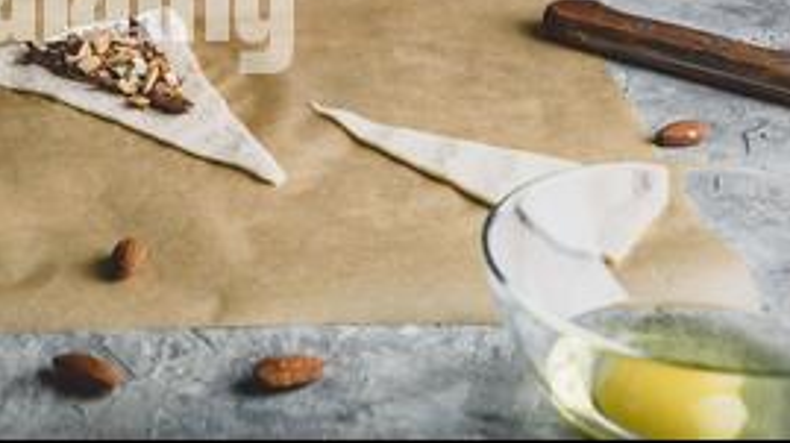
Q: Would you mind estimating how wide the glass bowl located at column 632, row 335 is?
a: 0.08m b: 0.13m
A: b: 0.13m
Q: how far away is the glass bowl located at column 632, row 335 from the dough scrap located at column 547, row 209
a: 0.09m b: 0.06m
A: b: 0.06m
